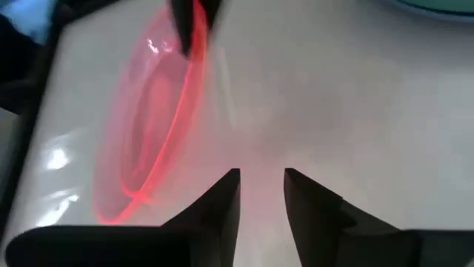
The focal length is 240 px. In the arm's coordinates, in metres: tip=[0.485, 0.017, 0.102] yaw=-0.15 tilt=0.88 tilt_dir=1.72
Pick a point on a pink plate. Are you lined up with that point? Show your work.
Pink plate: pixel (148, 126)
Going straight down, the gripper lands at: (295, 215)
Error right in the picture ≈ -0.161 m
Error up in the picture ≈ 0.111 m
Picture right, in the arm's axes = (cos(yaw), sin(yaw)) = (cos(-0.15), sin(-0.15)) = (0.989, -0.149)
Picture up, in the arm's axes = (-sin(yaw), cos(yaw)) = (0.149, 0.989)
Move = error right × picture right + error up × picture up = -0.161 × (0.989, -0.149) + 0.111 × (0.149, 0.989) = (-0.143, 0.134) m
Goal = tip + move = (0.485, 0.017) + (-0.143, 0.134) = (0.342, 0.151) m
Distance to move = √((-0.143)² + 0.134²) = 0.196 m
Lined up (within 0.02 m)? 0.196 ≥ 0.02, so no
